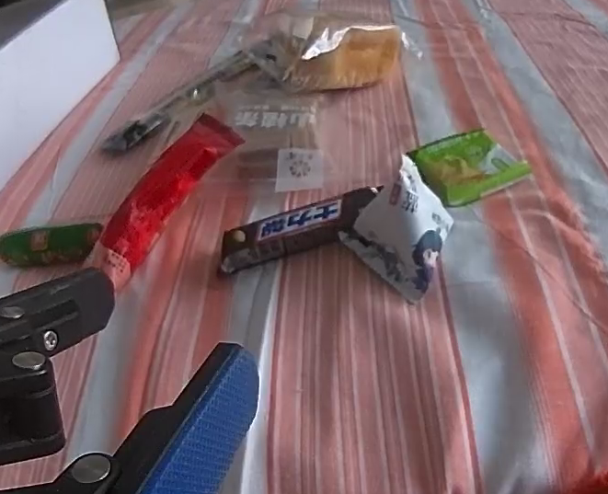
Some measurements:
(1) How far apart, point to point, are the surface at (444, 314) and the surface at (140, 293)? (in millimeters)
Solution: 172 mm.
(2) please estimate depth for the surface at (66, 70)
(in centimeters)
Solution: 54.3 cm.
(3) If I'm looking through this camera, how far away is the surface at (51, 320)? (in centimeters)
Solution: 14.3 cm.
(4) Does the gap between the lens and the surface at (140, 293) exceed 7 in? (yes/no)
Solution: Yes.
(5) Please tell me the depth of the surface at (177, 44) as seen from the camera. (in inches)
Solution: 25.2 in.
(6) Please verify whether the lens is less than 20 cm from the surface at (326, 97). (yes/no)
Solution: No.
